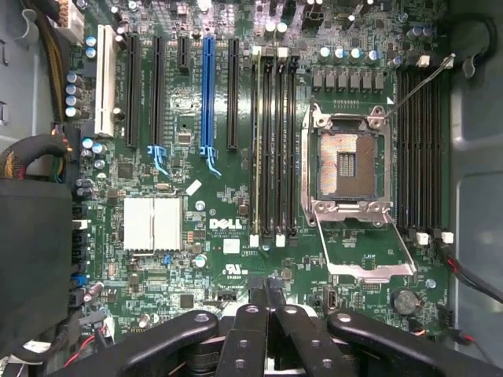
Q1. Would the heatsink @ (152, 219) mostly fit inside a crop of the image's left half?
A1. yes

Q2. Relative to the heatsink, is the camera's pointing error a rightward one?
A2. yes

